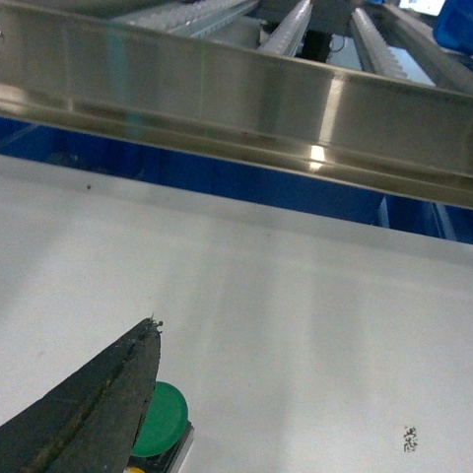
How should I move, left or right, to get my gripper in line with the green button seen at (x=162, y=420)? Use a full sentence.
Relative to the end effector, the green button seen at (x=162, y=420) falls on the left.
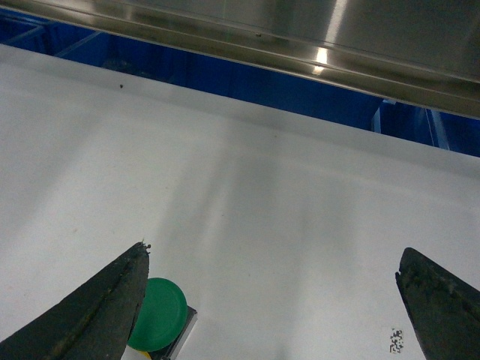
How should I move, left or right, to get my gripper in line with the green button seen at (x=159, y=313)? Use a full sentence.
Relative to the end effector, the green button seen at (x=159, y=313) falls on the left.
